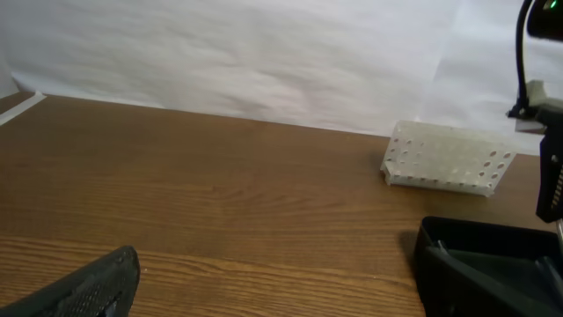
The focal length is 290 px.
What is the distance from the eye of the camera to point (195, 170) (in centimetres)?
44.6

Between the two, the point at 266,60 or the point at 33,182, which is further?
the point at 266,60

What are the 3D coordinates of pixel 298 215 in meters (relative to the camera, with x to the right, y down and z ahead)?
(0.031, 0.075, 0.383)

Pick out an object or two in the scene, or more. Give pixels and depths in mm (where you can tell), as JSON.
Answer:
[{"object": "rack", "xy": [449, 158], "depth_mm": 451}, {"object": "tray", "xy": [493, 273]}, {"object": "white backdrop", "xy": [263, 53], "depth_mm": 567}]

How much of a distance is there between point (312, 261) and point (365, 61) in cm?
41.8

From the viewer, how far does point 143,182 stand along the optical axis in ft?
1.327

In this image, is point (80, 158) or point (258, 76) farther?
point (258, 76)

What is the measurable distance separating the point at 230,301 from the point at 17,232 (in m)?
0.248

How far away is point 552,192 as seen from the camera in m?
0.271

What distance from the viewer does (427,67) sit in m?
0.566

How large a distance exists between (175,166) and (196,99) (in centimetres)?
22.9

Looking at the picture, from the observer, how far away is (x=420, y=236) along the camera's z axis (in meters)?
0.332

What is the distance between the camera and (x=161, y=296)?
26.2 cm

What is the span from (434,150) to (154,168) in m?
0.436

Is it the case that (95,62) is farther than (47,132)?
Yes

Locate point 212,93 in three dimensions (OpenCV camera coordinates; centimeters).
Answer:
(-13.6, -14.2, 61.6)

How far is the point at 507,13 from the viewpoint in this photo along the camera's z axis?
0.515m

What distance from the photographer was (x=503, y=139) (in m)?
0.448
